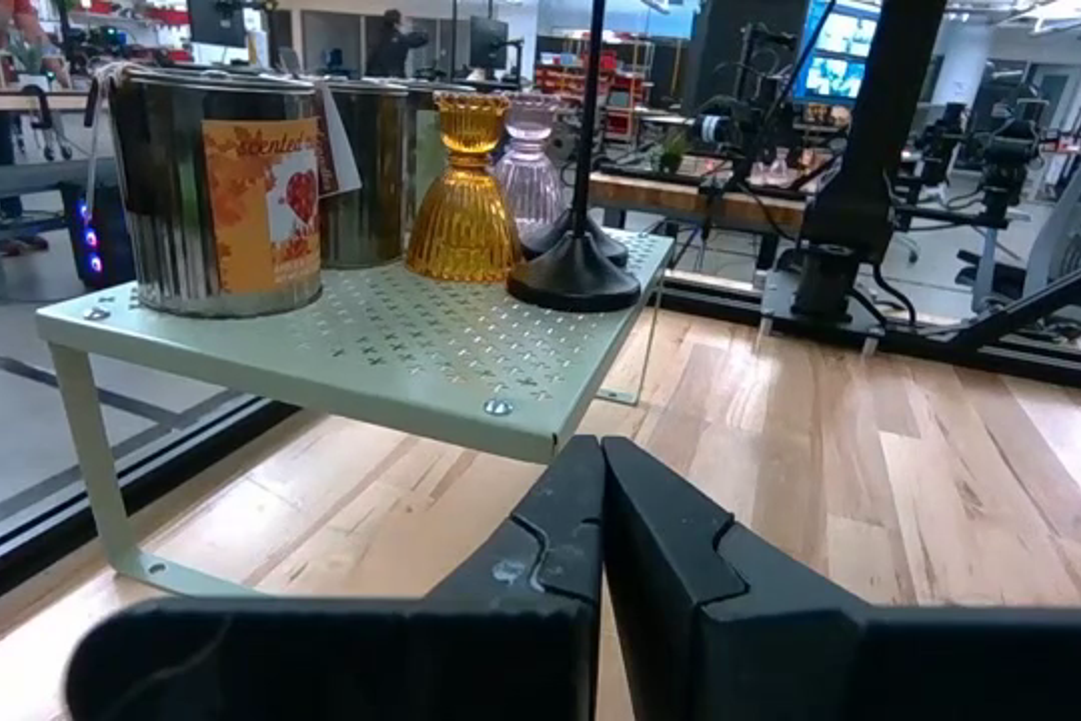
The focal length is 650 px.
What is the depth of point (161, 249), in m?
0.25
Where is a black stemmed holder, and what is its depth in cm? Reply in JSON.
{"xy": [569, 281], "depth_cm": 30.8}
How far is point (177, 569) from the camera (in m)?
0.31
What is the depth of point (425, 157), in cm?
37.2
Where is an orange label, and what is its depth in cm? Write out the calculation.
Position in the image: (263, 153)
Opposite edges: (260, 124), (263, 292)
Span in pixels = √((263 - 260)² + (292 - 124)²) = 168 px
Physical span ≈ 6.5 cm
Distance from the camera = focal length × physical span / span in pixels = 650 × 6.5 / 168 = 25.1 cm
